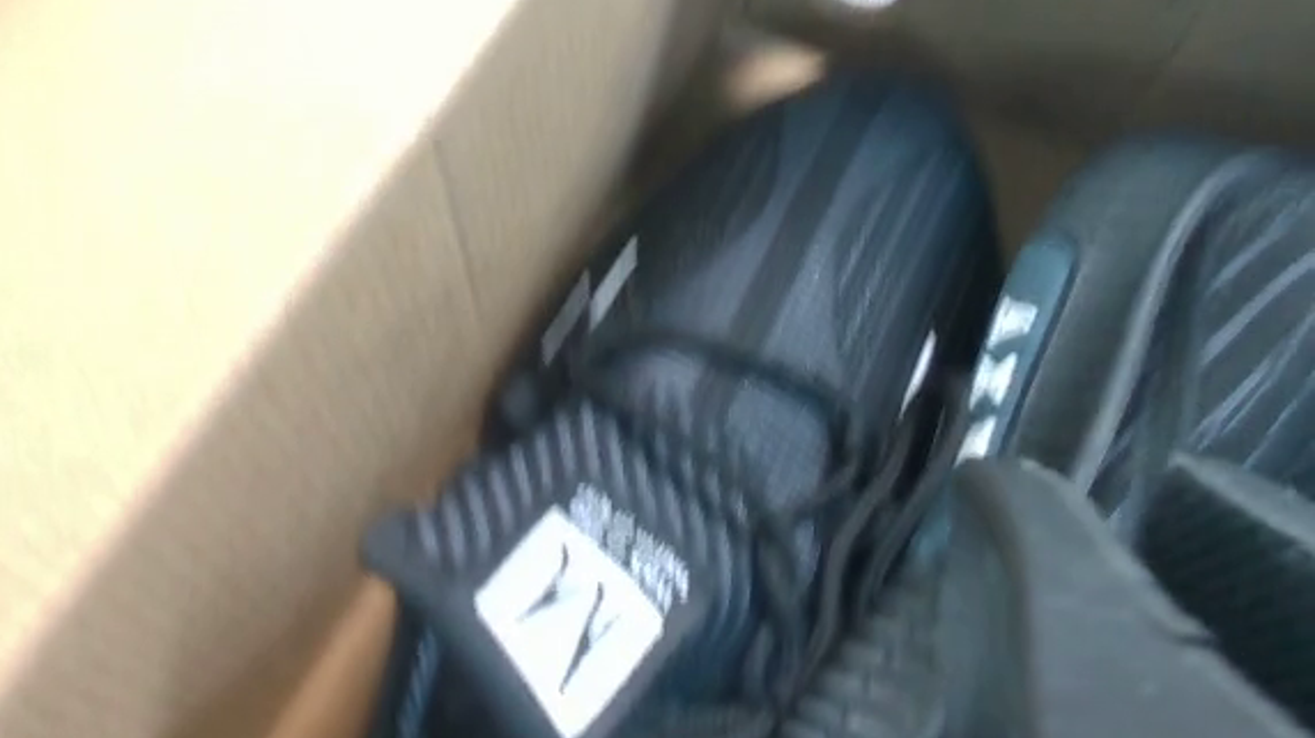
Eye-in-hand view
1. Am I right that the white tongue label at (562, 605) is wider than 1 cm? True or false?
True.
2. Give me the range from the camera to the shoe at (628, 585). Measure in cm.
22.0 cm.
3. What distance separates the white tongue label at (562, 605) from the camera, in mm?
215 mm.
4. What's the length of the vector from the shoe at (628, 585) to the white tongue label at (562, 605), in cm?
1.2 cm.
